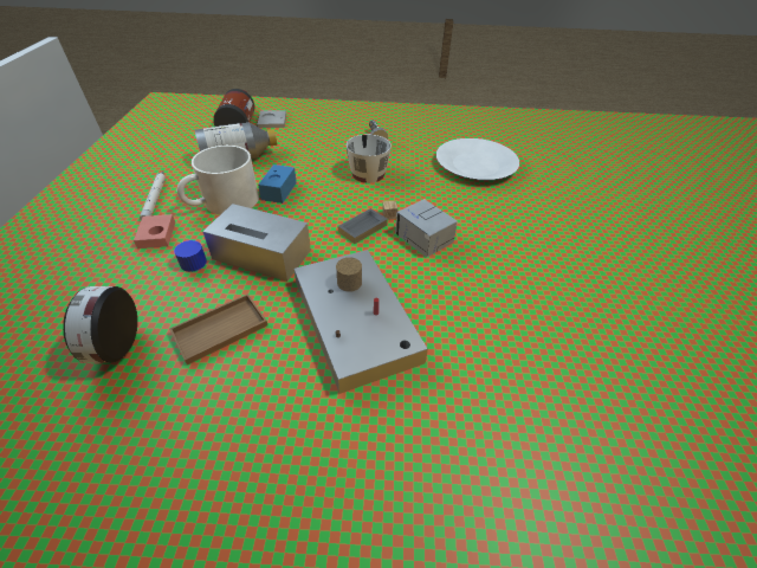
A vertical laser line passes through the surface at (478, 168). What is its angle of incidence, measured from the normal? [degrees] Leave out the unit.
1
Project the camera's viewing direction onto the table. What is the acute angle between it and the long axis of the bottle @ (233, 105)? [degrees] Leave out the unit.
4
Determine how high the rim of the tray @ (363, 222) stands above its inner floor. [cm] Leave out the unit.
0.8
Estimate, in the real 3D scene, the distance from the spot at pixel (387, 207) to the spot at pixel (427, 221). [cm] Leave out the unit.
8.8
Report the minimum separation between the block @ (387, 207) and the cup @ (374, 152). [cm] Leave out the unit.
8.6
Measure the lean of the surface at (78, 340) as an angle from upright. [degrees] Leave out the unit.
28
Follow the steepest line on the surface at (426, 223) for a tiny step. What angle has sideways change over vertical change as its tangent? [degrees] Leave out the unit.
89
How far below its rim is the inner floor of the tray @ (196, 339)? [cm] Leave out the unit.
0.8
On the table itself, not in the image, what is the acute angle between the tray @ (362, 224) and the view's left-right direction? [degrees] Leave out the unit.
44
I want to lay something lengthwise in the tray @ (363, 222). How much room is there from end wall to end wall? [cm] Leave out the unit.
6.1
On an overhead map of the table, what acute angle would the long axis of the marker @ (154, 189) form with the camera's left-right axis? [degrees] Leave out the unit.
81
